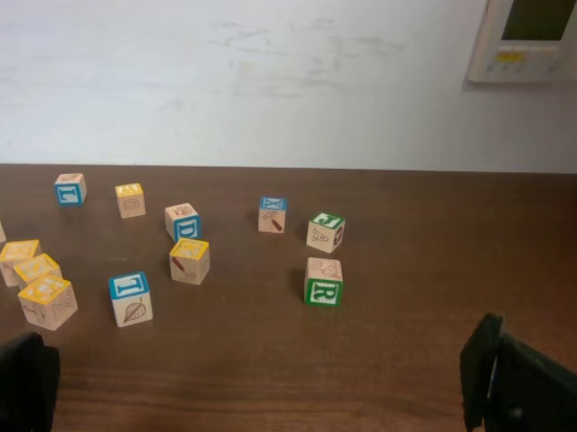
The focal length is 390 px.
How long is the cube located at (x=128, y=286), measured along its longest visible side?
1.6 inches.
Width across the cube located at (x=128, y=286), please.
1.1 inches.
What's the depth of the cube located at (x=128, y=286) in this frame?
12.8 inches.
